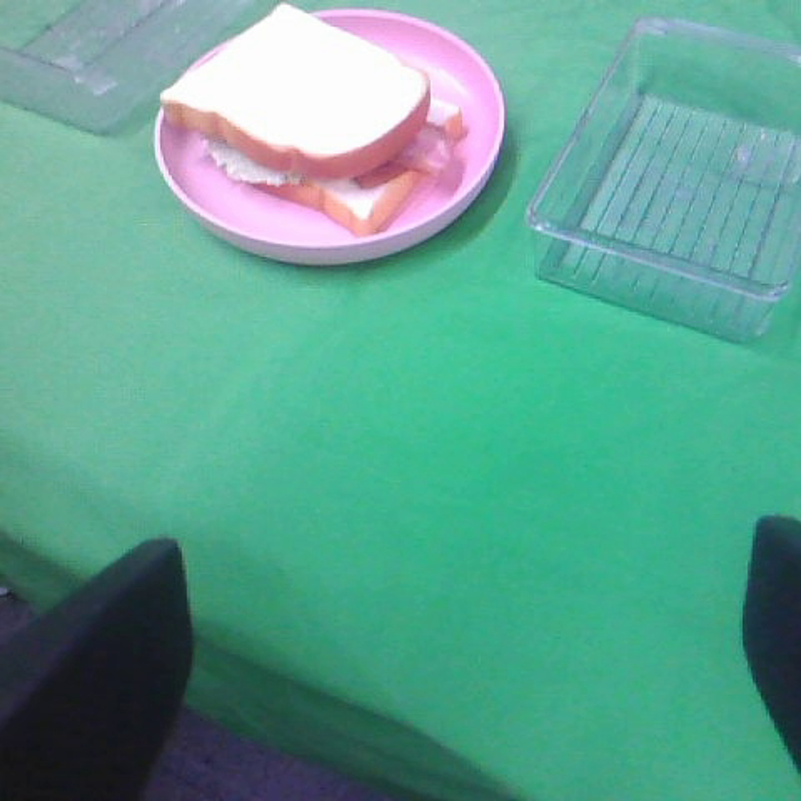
**Is the gripper currently to the right of the sandwich, so that it must move left?**
yes

**Does reaching the plate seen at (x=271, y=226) mean moving the hand left or right?**
left

**In the approach direction, what's the distance between the fingertips and the plate (inches)?**
14.9

**Which way in the onboard image, up or down, gets the tool pointing at the sandwich?**
up

**Would a 8 inches advance of the TCP along its approach vector fall short of the sandwich?**
yes

